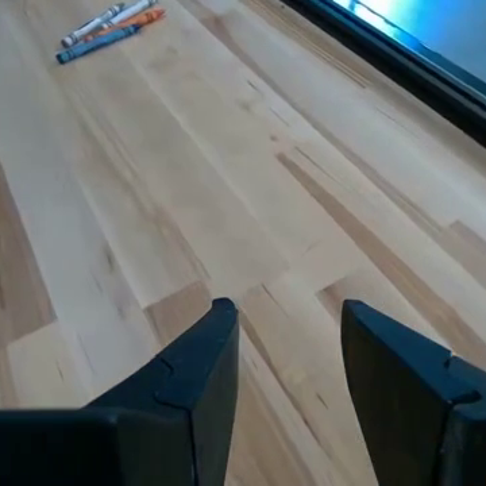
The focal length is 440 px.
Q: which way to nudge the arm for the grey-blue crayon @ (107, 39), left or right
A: Left
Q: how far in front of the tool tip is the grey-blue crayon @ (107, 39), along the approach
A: 369 mm
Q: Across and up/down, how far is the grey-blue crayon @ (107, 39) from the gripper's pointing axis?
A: Left: 156 mm, then up: 92 mm
